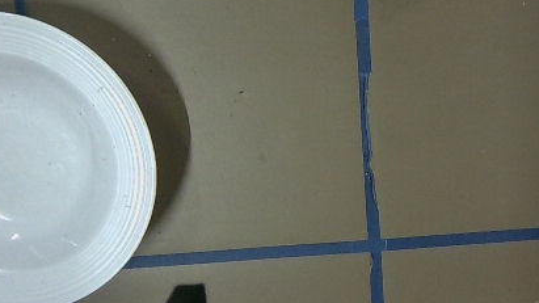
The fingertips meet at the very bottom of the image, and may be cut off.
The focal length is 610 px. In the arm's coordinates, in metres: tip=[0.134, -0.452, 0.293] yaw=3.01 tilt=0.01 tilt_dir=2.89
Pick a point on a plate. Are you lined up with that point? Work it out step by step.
Plate: pixel (13, 160)
Going straight down, the gripper lands at: (356, 107)
Offset right in the picture ≈ -0.256 m
Offset up in the picture ≈ -0.034 m
Picture right, in the arm's axes = (cos(yaw), sin(yaw)) = (cos(3.01), sin(3.01)) = (-0.991, 0.131)
Picture up, in the arm's axes = (-sin(yaw), cos(yaw)) = (-0.131, -0.991)
Move = offset right × picture right + offset up × picture up = -0.256 × (-0.991, 0.131) + (-0.034) × (-0.131, -0.991) = (0.258, 0.000) m
New position = tip + move = (0.134, -0.452) + (0.258, 0.000) = (0.392, -0.452) m
Length of the move = √(0.258² + 0.000²) = 0.258 m
Lined up (within 0.02 m)? 0.258 ≥ 0.02, so no
